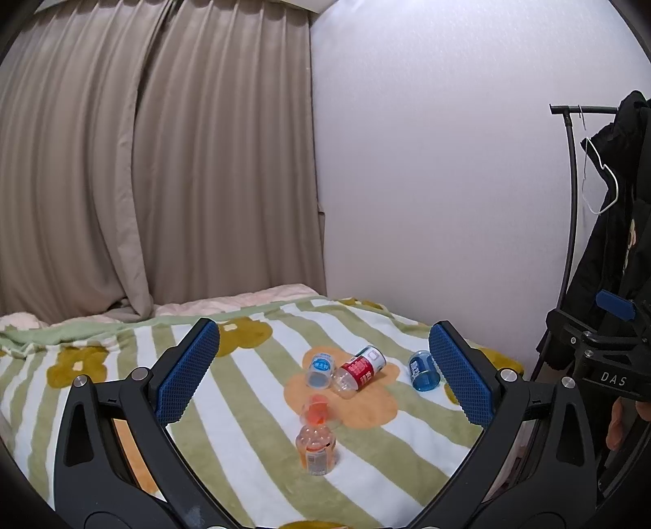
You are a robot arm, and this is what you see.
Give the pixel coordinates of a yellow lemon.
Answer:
Can't see any yellow lemon
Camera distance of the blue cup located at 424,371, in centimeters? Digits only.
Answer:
46.2
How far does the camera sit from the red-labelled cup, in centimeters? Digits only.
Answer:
47.6
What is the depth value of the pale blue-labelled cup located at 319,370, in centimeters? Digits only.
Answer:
51.3
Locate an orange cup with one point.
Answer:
315,410
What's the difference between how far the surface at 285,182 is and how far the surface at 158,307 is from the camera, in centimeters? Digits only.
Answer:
28.4
